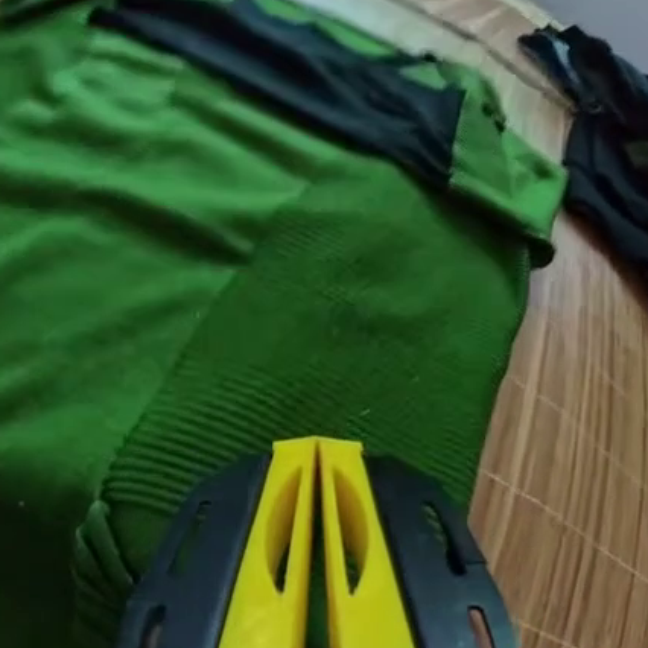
distance camera pixel column 55, row 329
[A] 40.2 cm [B] 28.2 cm [C] 13.9 cm [D] 19.8 cm
D
For this image, determine the depth of pixel column 422, row 95.
[A] 42.1 cm [B] 91.2 cm [C] 19.5 cm
A
Is pixel column 131, row 493 less than 30 cm out from the lens?
[A] No [B] Yes
B
distance from camera to pixel column 163, row 431?
[A] 10.2 cm [B] 18.2 cm
B
Next, the distance between pixel column 219, row 425 and pixel column 131, row 493.
[A] 14.5 cm [B] 8.6 cm [C] 24.5 cm [D] 5.1 cm
D
Q: distance between pixel column 55, row 329 and pixel column 422, row 95?
[A] 40.1 cm [B] 23.8 cm [C] 14.2 cm [D] 67.4 cm
A
Please report the distance between the lens and pixel column 361, row 128.
[A] 55.8 cm [B] 35.1 cm
B
What distance is pixel column 241, row 333 from the camera at?
[A] 22.2 cm [B] 5.9 cm [C] 3.0 cm [D] 11.5 cm
A
